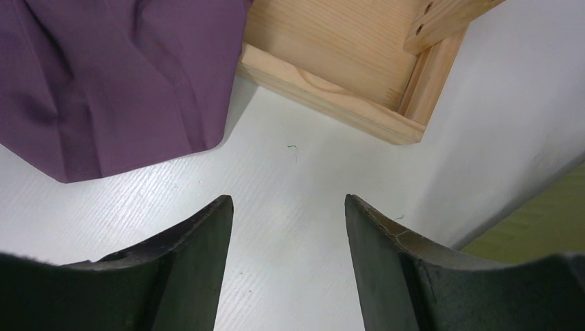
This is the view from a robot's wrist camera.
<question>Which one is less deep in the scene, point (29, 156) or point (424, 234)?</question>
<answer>point (29, 156)</answer>
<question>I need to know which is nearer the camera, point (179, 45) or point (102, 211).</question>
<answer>point (179, 45)</answer>
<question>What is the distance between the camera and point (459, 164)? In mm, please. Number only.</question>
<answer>321</answer>
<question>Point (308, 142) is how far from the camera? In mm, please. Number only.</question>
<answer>301</answer>
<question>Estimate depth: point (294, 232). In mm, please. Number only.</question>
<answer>303</answer>
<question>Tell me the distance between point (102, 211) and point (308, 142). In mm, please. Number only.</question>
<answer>208</answer>
